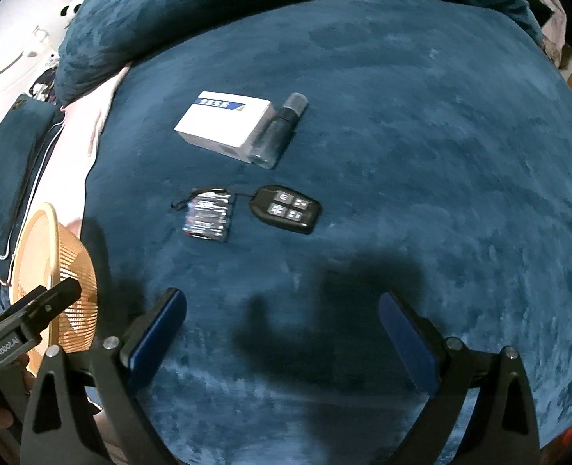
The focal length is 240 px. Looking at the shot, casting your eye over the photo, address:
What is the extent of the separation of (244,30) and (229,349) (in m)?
0.53

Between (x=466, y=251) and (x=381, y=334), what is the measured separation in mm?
98

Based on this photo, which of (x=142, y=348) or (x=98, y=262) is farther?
(x=98, y=262)

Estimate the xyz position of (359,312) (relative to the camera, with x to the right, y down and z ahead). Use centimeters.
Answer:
(5.7, 6.2, 17.3)

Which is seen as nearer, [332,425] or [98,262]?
[332,425]

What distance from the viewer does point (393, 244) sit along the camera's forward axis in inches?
7.04

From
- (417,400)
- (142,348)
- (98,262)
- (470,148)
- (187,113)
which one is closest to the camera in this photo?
(142,348)

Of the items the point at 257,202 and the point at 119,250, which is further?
the point at 119,250

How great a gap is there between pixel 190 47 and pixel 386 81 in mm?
436

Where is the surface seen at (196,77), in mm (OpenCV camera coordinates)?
(-152, -264, 328)

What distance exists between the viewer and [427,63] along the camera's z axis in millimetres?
218

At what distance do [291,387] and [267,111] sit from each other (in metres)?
0.26

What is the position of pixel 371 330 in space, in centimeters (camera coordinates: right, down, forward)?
(6.6, 7.5, 16.6)

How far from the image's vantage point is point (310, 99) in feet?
0.81

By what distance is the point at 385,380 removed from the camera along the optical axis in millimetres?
150

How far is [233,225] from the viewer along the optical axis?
0.23 metres

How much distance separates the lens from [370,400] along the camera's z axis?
147 millimetres

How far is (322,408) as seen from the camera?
156 millimetres

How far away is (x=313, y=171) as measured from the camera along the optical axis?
21.9 centimetres

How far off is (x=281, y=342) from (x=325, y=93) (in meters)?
0.26

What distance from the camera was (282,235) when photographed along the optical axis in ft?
0.69

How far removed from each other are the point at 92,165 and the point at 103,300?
294 millimetres

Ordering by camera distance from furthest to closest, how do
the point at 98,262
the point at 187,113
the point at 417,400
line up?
1. the point at 98,262
2. the point at 187,113
3. the point at 417,400
